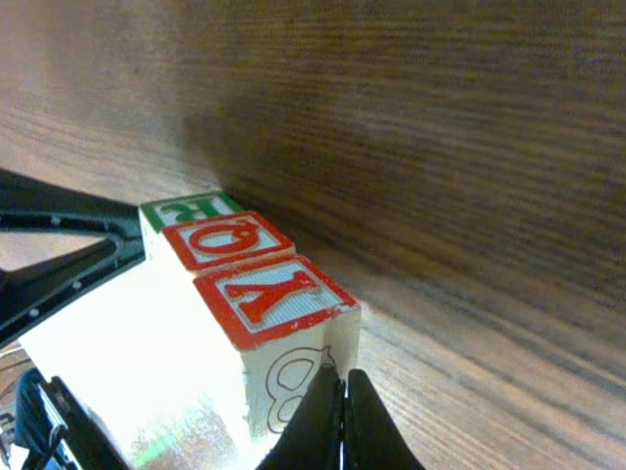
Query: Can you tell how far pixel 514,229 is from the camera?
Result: 3.5 in
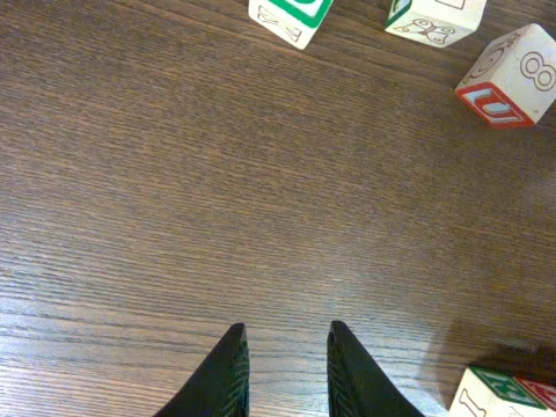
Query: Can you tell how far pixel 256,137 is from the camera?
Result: 7.1 in
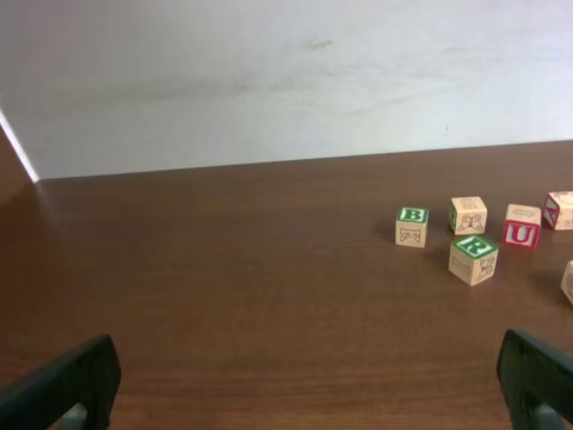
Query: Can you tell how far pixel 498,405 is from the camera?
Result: 9.6 in
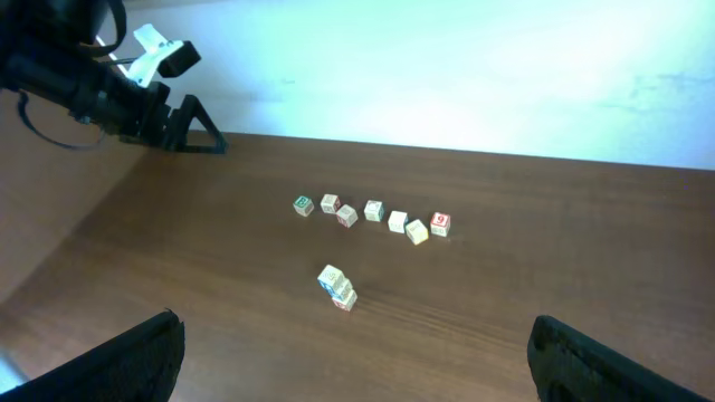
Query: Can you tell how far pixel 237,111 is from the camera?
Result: 39.0 in
